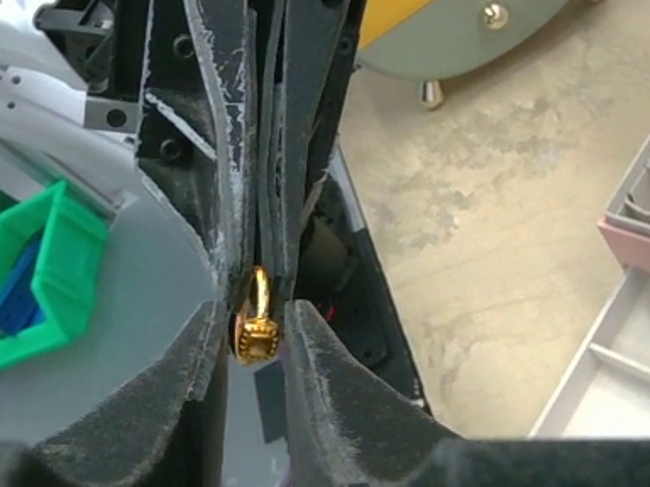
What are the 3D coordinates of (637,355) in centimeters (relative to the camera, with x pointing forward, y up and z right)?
(43.8, -6.5, 17.8)

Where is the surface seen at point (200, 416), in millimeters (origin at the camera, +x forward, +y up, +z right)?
(86, -21, -15)

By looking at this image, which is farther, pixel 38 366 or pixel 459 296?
pixel 38 366

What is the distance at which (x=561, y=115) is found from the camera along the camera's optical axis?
570 mm

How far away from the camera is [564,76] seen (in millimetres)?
589

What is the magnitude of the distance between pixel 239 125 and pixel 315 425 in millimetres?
94

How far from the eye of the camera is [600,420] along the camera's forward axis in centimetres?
43.1

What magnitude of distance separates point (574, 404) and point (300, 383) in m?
0.38

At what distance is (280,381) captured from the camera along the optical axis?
1.888 ft

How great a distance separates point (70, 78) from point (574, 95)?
1.250 ft

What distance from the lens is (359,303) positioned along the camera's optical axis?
1.876 feet

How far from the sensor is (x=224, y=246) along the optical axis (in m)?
0.15

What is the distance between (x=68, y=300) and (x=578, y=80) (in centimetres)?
51.6

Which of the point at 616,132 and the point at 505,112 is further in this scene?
the point at 505,112

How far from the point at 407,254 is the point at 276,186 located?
42.9cm

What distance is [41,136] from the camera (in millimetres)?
500

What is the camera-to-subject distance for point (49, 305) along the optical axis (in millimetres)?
708

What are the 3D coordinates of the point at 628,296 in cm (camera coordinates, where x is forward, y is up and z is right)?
(44.9, -3.1, 17.7)

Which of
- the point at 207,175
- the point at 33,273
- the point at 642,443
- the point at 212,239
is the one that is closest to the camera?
the point at 642,443

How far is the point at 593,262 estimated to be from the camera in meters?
0.49

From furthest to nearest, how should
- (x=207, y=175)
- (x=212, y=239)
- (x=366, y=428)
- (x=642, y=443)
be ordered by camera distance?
(x=207, y=175), (x=212, y=239), (x=366, y=428), (x=642, y=443)

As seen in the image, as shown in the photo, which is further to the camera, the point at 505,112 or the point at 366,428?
the point at 505,112
